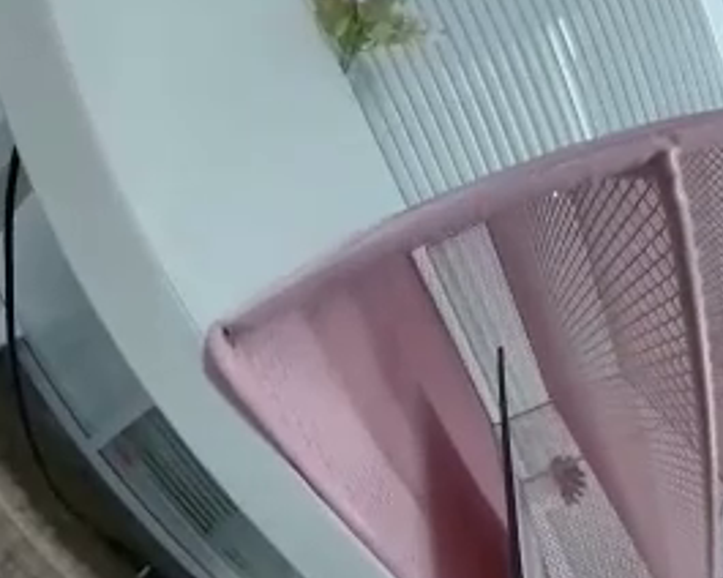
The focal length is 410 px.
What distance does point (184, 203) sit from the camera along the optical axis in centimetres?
9.7

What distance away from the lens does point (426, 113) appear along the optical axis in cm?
65.2

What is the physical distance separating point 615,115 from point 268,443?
0.729 meters

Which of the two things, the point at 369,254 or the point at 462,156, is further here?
the point at 462,156

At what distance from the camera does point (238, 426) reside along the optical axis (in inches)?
3.16

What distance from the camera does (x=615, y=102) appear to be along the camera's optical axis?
599 millimetres

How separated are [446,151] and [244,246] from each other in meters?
0.595

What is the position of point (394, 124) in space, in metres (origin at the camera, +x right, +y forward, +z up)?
(0.039, 0.661, 0.248)

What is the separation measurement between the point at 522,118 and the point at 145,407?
0.823 metres

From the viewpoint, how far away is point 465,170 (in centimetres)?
65.3

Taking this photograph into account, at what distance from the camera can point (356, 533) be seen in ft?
0.265

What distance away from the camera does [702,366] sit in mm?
59

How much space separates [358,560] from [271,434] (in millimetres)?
35

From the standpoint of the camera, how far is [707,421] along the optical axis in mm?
61

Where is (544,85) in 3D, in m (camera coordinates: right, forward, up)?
(0.250, 0.619, 0.331)

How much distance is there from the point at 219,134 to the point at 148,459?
879 mm

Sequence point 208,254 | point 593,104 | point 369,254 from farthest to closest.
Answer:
point 593,104 → point 208,254 → point 369,254

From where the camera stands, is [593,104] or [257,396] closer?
[257,396]

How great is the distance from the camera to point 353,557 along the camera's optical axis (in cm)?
8.1

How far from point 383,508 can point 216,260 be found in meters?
0.069

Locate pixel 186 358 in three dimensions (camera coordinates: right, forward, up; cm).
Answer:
(-3.3, 8.0, -1.1)

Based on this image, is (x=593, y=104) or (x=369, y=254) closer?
(x=369, y=254)

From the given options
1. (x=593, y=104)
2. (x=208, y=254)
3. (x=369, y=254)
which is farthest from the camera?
(x=593, y=104)
